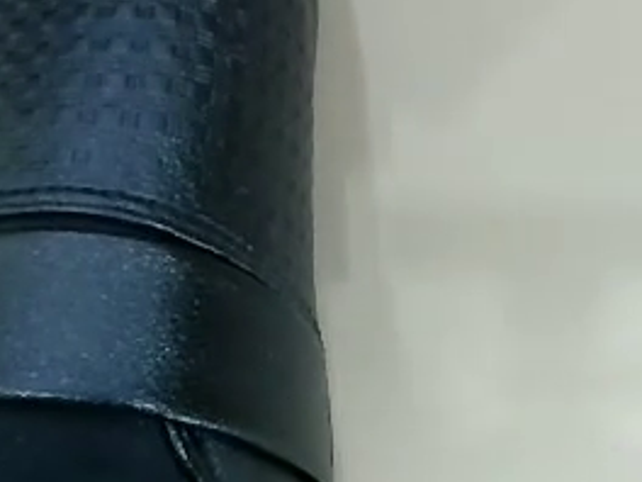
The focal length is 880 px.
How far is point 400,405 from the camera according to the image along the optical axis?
0.210m

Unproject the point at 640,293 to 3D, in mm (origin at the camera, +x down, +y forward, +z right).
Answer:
(11, 198, 75)

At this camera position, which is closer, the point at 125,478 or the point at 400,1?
the point at 125,478

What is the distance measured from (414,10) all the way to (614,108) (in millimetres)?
49

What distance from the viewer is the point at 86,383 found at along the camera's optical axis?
0.306 feet

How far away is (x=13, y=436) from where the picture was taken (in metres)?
0.090

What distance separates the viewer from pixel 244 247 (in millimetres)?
113

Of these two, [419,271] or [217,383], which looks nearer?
[217,383]

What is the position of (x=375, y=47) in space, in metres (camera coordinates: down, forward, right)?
(-0.043, 0.192, 0.012)

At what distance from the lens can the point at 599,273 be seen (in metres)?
0.198

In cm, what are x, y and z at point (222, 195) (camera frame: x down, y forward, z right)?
(-0.6, 11.3, -1.3)

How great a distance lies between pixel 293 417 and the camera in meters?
0.109

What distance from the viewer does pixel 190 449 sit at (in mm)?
96

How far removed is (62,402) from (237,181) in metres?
0.038

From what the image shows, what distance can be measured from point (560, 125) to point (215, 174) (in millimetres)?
105

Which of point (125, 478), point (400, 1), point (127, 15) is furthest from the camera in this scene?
point (400, 1)

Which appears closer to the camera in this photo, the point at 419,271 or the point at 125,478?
the point at 125,478

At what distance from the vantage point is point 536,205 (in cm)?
19.6

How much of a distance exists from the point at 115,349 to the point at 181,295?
1.1cm

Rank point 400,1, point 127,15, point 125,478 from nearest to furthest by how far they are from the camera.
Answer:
point 125,478, point 127,15, point 400,1

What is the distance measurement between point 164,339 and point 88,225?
17mm

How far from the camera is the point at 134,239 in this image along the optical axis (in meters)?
0.104
